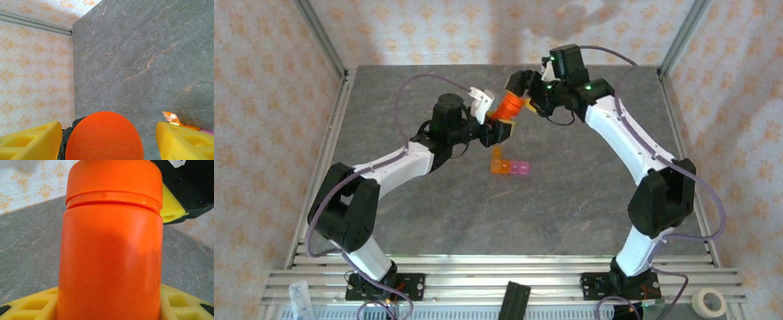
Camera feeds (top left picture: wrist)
(1) How far forward of the tool tip is the containers at (171, 117), along the tool axis? (in millimetres) A rough figure will do. Number only.
Solution: 133
(2) Tell me the sideways offset of the containers at (171, 117) relative to the end effector. (in millimetres) A rough figure will do. Number only. Count right as positive.
Solution: 127
(3) how much to nudge the hand left or right for the orange bottle at (104, 146)
(in millimetres) A rough figure will do. Number only. Count right as positive.
Solution: -3
